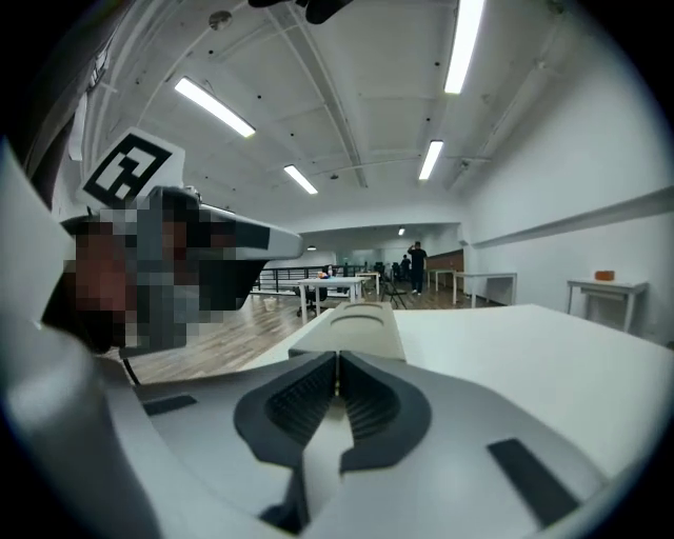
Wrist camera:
### I'm wondering how far the spot at (412, 361) is from the spot at (355, 237).
[A] 5.72 meters [B] 9.31 meters
A

### In terms of depth, which comes first from the camera: the spot at (222, 181) or the spot at (220, 203)?
[A] the spot at (222, 181) [B] the spot at (220, 203)
A

### Distance to the spot at (452, 227) exceeds distance to the spot at (422, 157) by how much?
[A] 3.29 meters [B] 1.62 meters
B

### I want to know how far the spot at (293, 203) is from the camera.
[A] 8.67 meters [B] 4.91 meters
B

### Between the spot at (355, 237) and the spot at (412, 361), what's closest to the camera?
[A] the spot at (355, 237) [B] the spot at (412, 361)
B

### what's the real distance the spot at (220, 203) to the spot at (452, 227)
[A] 66.91 meters [B] 32.49 meters [C] 15.78 meters [D] 7.66 meters
D

### how far the spot at (293, 203) from the spot at (422, 157)
[A] 8.47 meters [B] 1.85 meters [C] 3.96 meters
C

